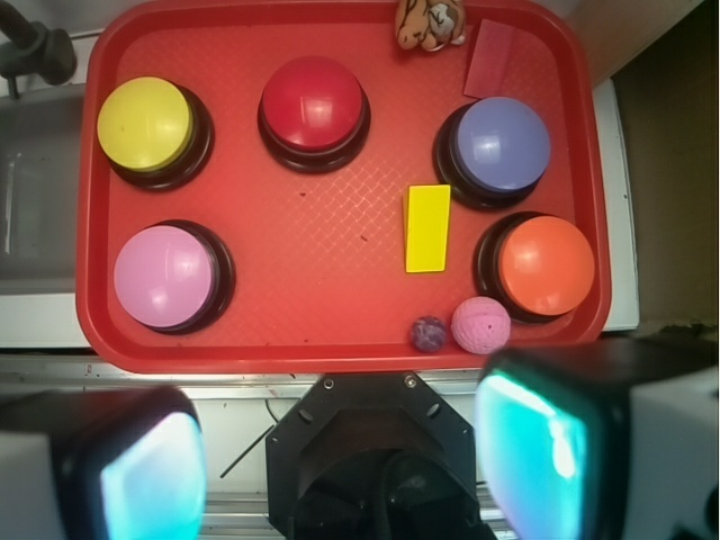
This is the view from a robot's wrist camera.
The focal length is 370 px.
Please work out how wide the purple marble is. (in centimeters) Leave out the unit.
2.5
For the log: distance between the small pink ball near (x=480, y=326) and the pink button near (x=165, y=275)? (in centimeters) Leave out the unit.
21.4
